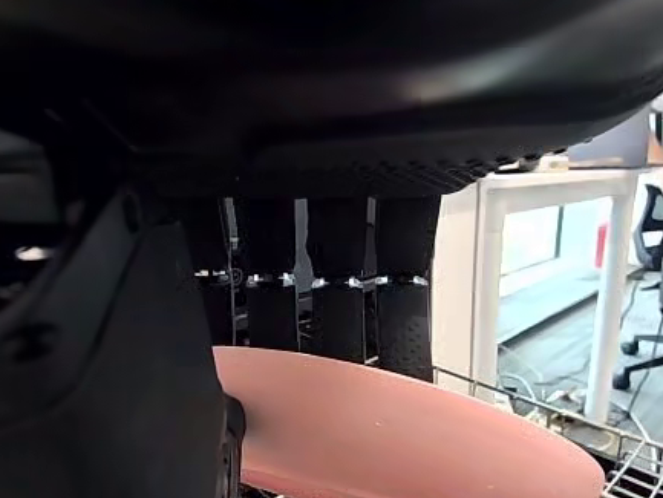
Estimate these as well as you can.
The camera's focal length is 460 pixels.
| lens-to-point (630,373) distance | 139.1 cm. |
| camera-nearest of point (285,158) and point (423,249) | Point (285,158). |
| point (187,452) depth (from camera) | 6.7 cm. |
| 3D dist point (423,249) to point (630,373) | 156.8 cm. |
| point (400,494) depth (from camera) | 9.0 cm. |
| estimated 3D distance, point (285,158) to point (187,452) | 4.5 cm. |
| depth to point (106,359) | 5.3 cm. |
